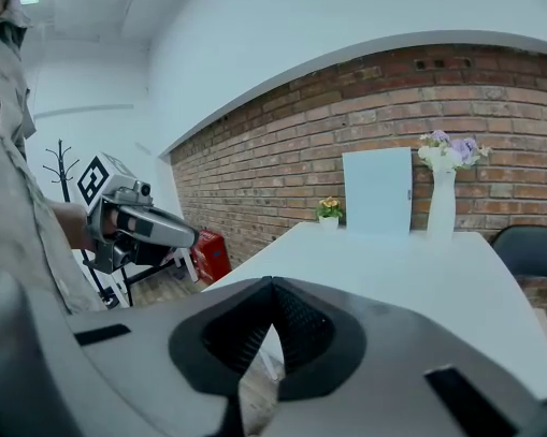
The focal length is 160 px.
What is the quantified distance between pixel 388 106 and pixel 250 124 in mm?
729

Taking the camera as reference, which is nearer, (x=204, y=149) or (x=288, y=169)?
(x=288, y=169)

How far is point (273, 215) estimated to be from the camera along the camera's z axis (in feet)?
3.277

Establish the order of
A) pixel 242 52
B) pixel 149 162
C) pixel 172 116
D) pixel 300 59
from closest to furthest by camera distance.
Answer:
pixel 300 59
pixel 242 52
pixel 172 116
pixel 149 162

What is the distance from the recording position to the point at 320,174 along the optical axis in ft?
2.393

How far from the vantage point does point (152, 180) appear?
1.785 metres

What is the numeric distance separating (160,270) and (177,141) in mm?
1712

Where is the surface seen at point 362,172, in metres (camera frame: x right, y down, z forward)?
(0.333, -0.166, 0.546)

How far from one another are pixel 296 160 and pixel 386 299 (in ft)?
2.240

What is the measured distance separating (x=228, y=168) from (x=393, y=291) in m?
1.145

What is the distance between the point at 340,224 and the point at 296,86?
2.312 feet

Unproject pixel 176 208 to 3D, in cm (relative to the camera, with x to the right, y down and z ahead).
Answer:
(-130.8, -11.0, 201.9)

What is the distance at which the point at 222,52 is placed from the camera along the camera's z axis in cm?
63.3

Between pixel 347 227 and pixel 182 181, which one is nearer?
pixel 347 227

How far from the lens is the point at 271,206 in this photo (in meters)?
0.986

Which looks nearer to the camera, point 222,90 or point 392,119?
point 392,119

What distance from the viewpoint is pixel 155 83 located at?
4.269 ft

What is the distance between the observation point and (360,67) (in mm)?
444

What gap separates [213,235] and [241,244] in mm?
340

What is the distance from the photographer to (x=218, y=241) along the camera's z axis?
4.764 feet

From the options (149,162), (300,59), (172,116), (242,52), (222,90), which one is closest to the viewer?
(300,59)

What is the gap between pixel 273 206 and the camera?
97.6cm

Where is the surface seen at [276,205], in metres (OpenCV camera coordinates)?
(0.019, -0.076, 0.957)
